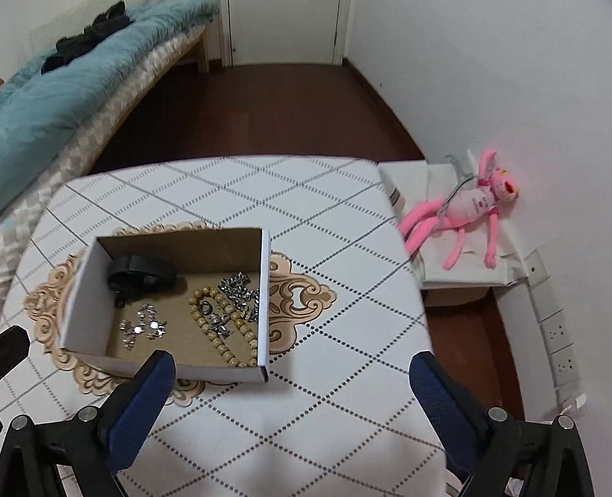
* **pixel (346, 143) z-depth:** 124.6 centimeters
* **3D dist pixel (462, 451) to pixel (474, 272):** 68.0 centimeters
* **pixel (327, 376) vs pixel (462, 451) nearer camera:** pixel (462, 451)
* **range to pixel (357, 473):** 18.8 centimeters
